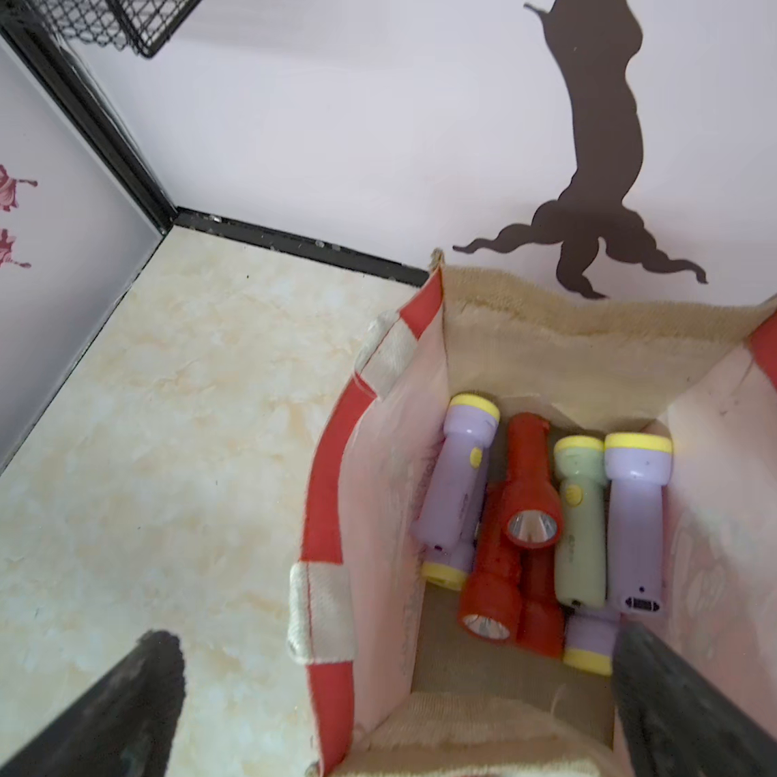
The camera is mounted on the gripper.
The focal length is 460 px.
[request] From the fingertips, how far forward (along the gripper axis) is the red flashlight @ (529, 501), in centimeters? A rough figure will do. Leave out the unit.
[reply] 21
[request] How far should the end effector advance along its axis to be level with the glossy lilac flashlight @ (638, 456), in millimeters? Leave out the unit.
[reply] 226
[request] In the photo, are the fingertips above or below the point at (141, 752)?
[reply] above
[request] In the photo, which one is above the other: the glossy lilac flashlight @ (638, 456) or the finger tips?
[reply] the glossy lilac flashlight @ (638, 456)
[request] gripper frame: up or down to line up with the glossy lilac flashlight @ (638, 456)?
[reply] down
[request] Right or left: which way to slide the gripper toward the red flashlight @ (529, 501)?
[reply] right
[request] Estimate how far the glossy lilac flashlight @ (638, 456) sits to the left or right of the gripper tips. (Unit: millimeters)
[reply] 179 right
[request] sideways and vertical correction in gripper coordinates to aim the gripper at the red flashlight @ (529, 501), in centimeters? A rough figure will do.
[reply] 10 right and 13 down
